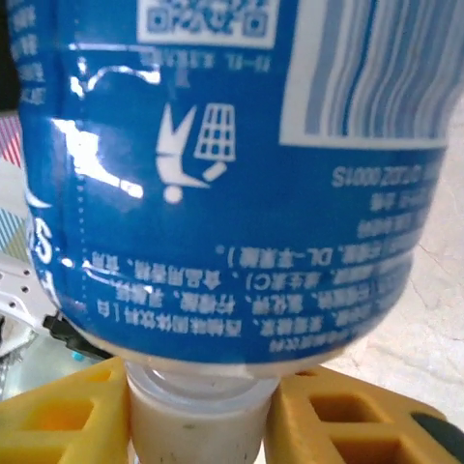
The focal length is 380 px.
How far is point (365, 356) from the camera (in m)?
0.290
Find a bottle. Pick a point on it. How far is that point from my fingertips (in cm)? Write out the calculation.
Where the fingertips would meet: pixel (199, 376), depth ≈ 9.3 cm
Bottle: pixel (233, 157), depth ≈ 5.0 cm
Forward = object depth − fingertip depth = 5.0 − 9.3 = -4.3 cm
Right of the fingertips ≈ 0.4 cm
Down from the fingertips ≈ -4.5 cm
Total distance = √(forward² + right² + down²) = √((-4.3)² + 0.4² + (-4.5)²) = 6.2 cm
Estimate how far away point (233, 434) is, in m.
0.076
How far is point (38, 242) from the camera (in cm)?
6.6
